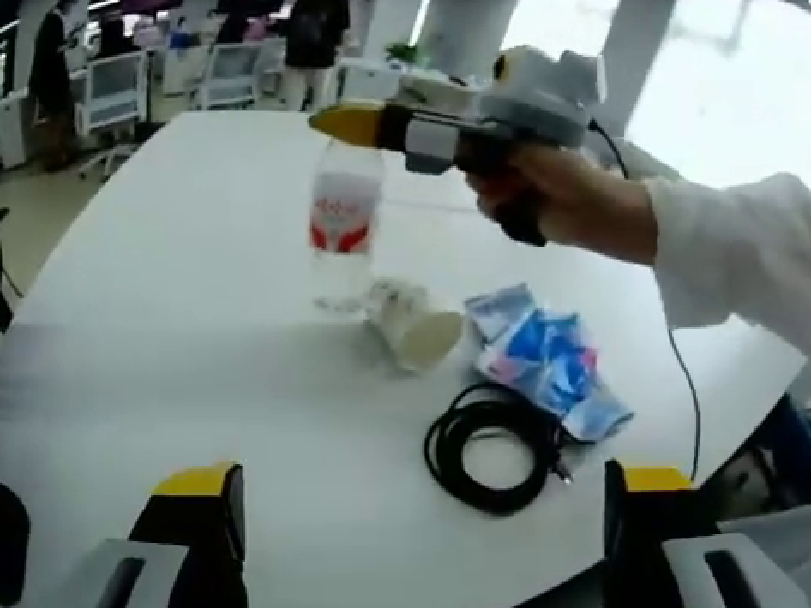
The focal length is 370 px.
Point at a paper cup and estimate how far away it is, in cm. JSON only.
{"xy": [420, 334], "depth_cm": 31.1}
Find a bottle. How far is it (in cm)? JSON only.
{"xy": [348, 180], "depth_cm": 23.8}
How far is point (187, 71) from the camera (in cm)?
293.8
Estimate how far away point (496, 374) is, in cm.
33.2
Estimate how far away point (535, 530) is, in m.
0.24
